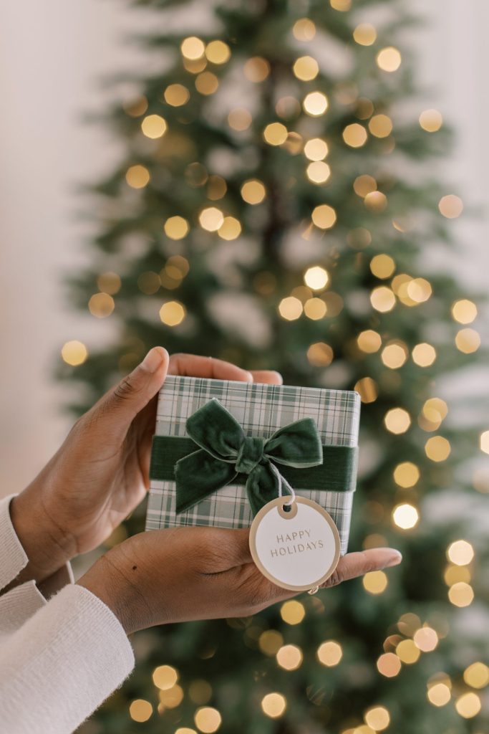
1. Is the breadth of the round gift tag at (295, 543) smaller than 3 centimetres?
no
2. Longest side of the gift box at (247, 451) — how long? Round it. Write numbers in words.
eleven centimetres
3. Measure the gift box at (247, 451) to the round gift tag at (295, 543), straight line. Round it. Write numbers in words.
six centimetres
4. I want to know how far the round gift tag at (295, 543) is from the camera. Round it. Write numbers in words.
fifty-two centimetres
